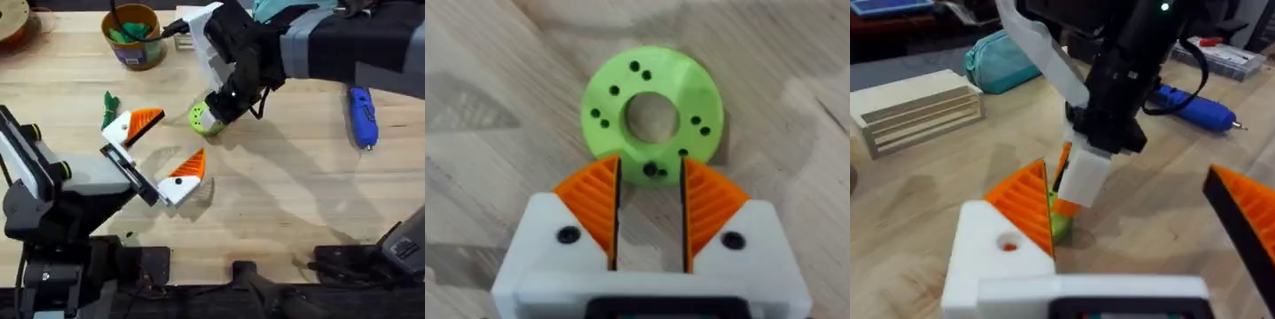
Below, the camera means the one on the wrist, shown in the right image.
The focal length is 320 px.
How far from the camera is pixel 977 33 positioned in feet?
4.95

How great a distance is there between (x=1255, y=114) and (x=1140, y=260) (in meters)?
0.46

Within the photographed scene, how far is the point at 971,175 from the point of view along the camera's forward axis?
1.415 ft

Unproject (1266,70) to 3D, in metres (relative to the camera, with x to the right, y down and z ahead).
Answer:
(0.516, -0.225, 0.829)

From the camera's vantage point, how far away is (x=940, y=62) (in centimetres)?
136.9

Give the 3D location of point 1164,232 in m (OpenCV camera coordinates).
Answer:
(0.118, 0.085, 0.378)

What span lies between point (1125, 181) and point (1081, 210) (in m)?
0.09

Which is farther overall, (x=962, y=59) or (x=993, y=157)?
(x=962, y=59)

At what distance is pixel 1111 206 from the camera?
1.330 ft

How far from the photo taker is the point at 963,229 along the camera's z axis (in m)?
0.14

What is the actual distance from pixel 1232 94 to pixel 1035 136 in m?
0.46

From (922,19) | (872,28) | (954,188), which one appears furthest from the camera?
(922,19)

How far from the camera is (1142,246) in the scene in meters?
0.36

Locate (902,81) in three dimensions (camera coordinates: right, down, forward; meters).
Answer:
(-0.262, -0.127, 0.524)

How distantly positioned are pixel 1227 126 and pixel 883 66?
1.30 m

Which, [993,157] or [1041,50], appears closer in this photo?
[1041,50]

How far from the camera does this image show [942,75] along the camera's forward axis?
0.56 m

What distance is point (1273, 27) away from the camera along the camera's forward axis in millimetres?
1565

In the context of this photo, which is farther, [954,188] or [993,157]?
[993,157]

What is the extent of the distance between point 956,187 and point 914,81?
0.23 m

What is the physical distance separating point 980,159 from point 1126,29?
0.936ft

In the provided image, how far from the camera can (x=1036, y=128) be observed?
0.54 m

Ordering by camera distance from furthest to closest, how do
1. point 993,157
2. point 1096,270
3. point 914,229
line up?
point 993,157, point 914,229, point 1096,270
